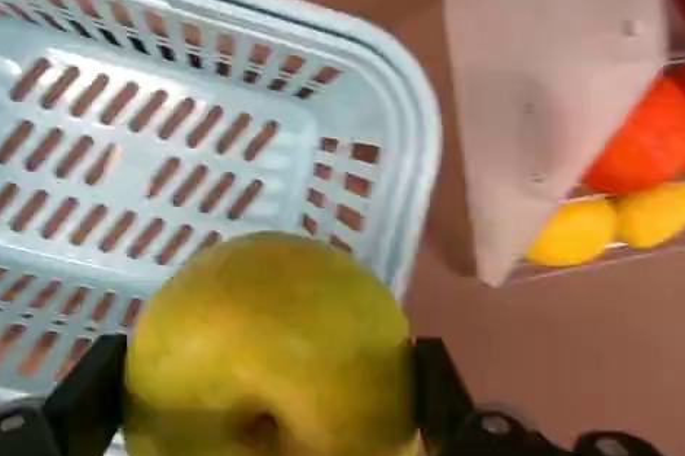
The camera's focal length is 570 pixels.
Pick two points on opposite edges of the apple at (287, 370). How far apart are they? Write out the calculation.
True span ≈ 6.8 cm
Endpoints: (126, 370), (410, 370)
Apparent span = 410 - 126 = 284 px
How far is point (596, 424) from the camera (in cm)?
51.9
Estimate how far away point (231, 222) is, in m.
0.442
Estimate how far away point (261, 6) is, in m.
0.254
